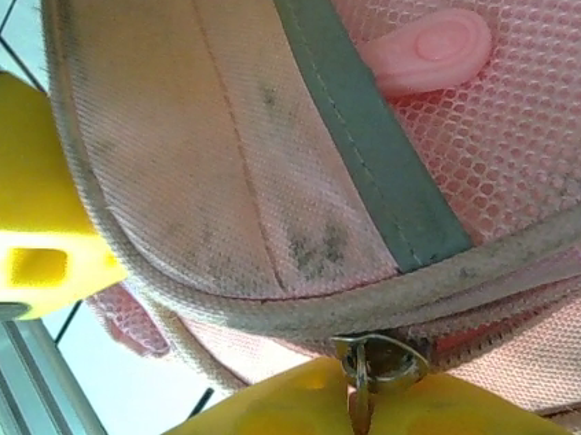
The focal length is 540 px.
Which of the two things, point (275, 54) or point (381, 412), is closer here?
point (381, 412)

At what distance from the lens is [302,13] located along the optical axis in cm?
9.2

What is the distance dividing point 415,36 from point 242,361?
74 mm

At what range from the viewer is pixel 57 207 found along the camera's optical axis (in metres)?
0.109

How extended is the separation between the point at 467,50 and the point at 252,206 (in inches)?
1.63

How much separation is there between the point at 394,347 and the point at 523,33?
0.050 meters

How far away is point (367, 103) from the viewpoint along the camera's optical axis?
0.265 ft

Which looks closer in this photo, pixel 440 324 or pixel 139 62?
pixel 440 324

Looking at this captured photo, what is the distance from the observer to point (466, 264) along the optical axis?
0.068 m

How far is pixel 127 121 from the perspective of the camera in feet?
0.343

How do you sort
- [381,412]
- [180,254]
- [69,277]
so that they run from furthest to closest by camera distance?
[69,277]
[180,254]
[381,412]

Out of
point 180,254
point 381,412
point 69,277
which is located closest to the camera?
point 381,412

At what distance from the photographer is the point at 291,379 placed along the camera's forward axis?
82 mm

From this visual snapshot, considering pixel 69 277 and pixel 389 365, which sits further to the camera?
pixel 69 277

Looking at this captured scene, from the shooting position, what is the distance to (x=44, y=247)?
11.5 cm

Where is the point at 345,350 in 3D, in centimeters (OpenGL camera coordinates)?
(0.8, -2.0, -8.3)

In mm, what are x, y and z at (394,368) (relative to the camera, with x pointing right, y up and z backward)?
(16, -23, -83)

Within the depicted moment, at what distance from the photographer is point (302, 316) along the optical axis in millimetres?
79

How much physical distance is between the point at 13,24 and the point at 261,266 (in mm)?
379

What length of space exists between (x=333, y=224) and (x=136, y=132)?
45 millimetres

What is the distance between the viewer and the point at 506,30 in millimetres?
78

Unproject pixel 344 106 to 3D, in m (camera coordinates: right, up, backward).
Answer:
(0.008, 0.017, -0.082)

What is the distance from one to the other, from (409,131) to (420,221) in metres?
0.016
